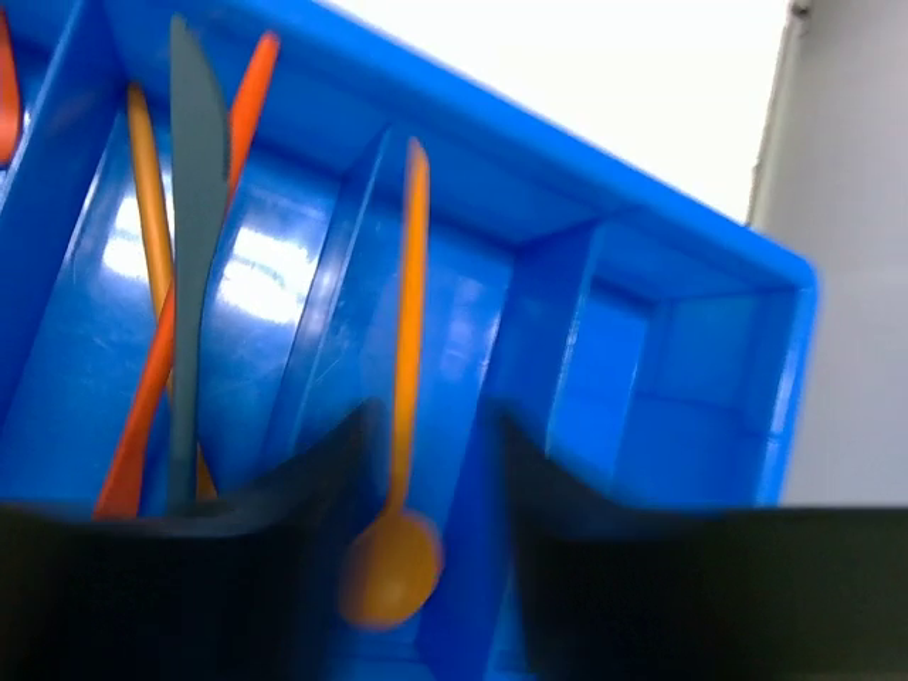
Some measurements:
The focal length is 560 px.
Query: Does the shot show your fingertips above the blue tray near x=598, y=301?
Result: no
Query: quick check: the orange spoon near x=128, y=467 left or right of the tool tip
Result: left
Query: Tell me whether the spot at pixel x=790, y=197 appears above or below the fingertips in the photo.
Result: above
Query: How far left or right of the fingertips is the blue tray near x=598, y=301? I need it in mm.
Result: 75 to the right
